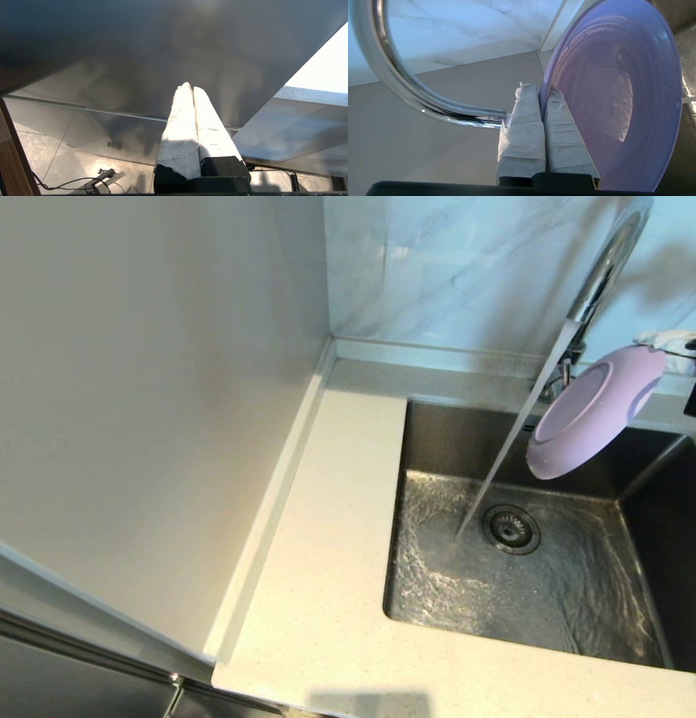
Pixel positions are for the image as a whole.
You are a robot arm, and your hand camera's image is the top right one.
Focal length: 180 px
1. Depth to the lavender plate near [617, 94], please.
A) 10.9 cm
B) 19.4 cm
B
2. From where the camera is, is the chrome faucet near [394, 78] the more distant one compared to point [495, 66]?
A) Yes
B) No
B
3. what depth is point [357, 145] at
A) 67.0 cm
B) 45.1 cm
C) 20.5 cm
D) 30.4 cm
B
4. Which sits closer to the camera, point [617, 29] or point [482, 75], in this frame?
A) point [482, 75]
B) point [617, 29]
B
